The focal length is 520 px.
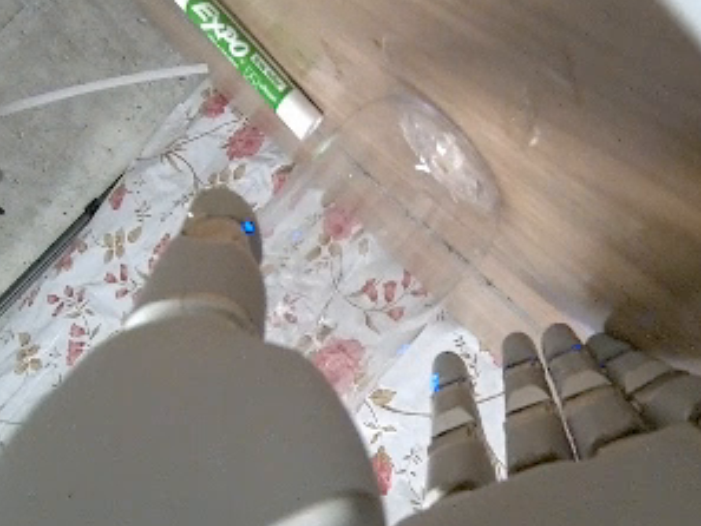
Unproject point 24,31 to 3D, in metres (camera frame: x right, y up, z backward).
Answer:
(-0.422, 0.275, -0.835)

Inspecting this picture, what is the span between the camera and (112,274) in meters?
0.806

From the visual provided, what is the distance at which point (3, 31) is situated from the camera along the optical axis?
2.701ft

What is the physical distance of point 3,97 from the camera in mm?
858

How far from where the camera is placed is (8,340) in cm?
83.1

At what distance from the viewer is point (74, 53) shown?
878 mm

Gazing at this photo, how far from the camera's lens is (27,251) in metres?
0.892

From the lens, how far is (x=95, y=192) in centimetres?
88.0

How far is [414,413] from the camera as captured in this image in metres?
0.558

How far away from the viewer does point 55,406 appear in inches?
2.12

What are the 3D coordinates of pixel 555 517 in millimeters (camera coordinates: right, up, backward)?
(24, -28, -56)

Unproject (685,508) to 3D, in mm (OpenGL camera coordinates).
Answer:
(38, -25, -51)
